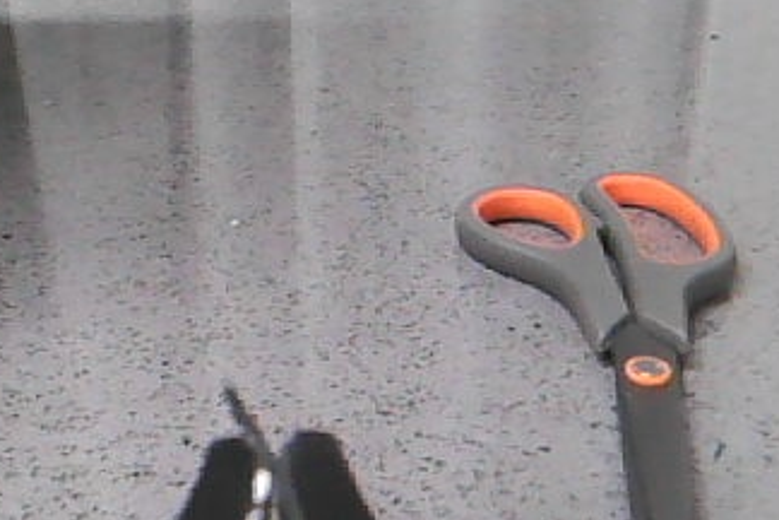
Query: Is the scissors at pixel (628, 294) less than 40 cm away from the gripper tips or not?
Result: Yes.
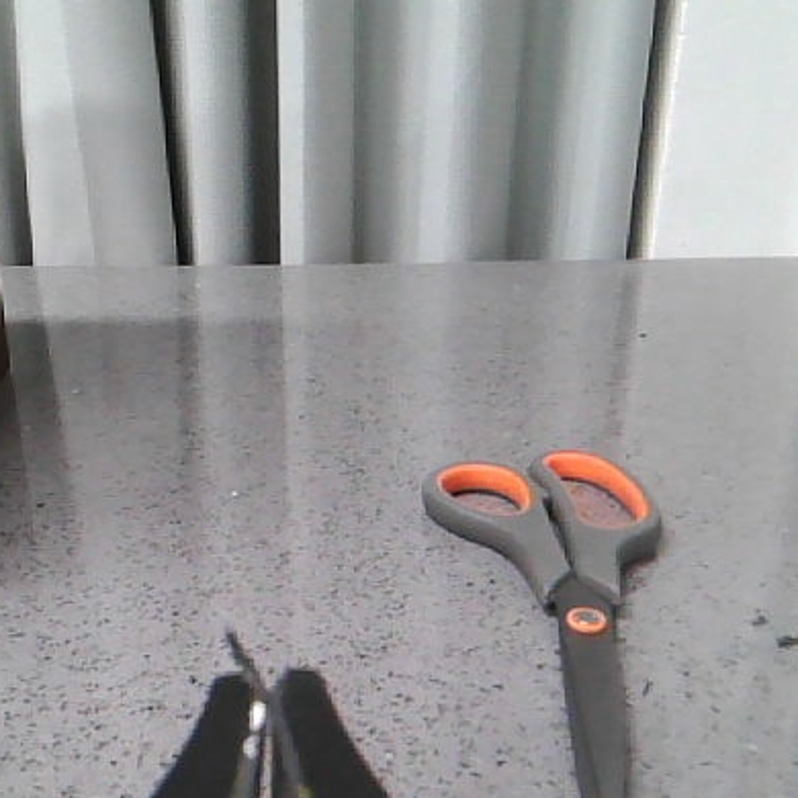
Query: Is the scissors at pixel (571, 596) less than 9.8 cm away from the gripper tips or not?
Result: No.
